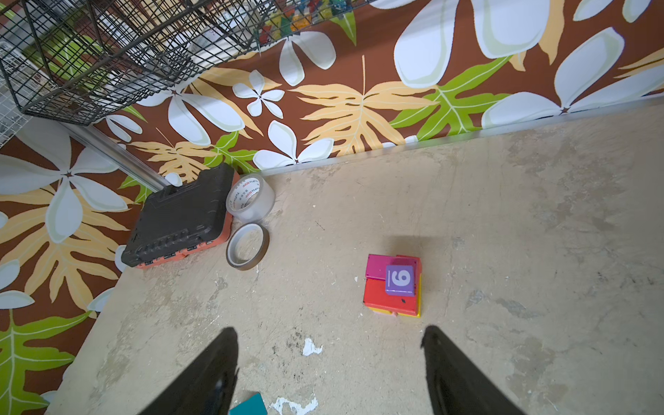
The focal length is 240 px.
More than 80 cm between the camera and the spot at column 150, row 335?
No.
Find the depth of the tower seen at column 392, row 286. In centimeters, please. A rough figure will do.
Approximately 27 cm.
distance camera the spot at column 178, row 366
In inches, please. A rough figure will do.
About 16 in.
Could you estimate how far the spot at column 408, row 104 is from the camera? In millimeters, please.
423 mm, roughly.
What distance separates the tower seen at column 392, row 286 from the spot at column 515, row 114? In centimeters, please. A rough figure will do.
I'd say 36 cm.
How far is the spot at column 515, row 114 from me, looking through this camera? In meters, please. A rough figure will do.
The depth is 0.41 m.
